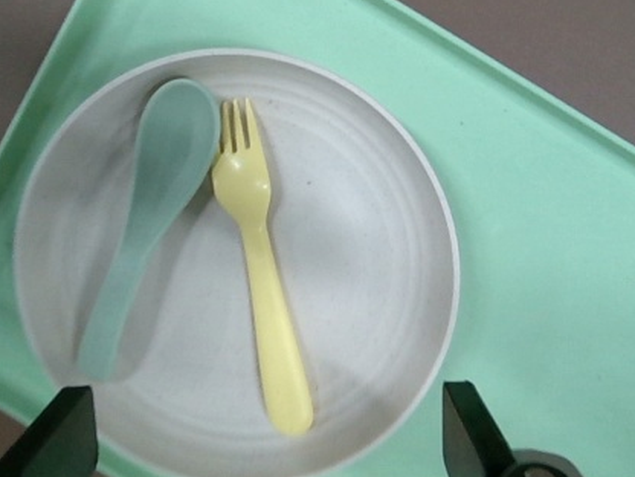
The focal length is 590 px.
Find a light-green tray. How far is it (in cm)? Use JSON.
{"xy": [580, 269], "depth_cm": 27.2}
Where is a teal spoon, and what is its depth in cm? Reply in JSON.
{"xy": [145, 208], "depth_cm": 26.0}
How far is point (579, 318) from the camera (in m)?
0.274
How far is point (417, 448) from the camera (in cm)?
28.6
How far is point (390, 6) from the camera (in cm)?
26.0
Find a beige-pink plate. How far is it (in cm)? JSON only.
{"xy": [365, 269], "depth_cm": 27.7}
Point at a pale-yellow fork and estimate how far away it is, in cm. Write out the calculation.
Position in the image: (258, 269)
Edges: (226, 101), (289, 434)
Apparent span = sqrt((289 - 226)^2 + (434 - 101)^2) = 339 px
True span ≈ 15.7 cm
Distance = focal length * true span / apparent span = 590 * 15.7 / 339 = 27.3 cm
